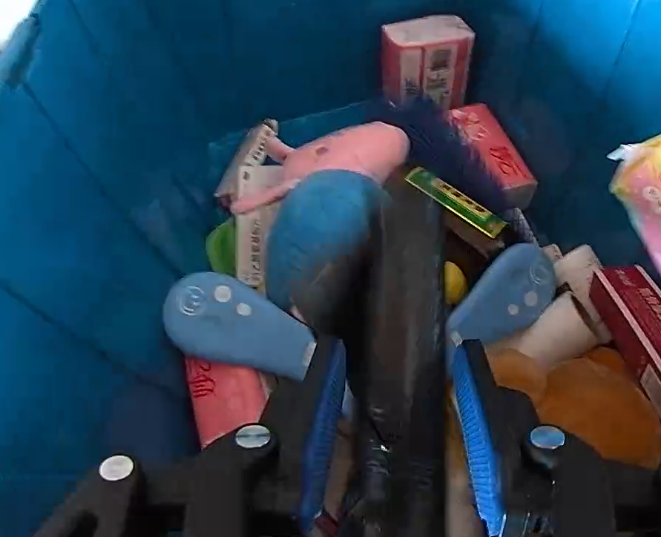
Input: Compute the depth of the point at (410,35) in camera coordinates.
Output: 411 mm
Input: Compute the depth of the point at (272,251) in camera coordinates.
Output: 301 mm
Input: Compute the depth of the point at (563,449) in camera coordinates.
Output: 69 mm
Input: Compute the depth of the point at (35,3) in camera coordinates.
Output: 198 mm
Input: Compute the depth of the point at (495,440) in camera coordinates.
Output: 78 mm
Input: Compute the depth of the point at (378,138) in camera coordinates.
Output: 357 mm
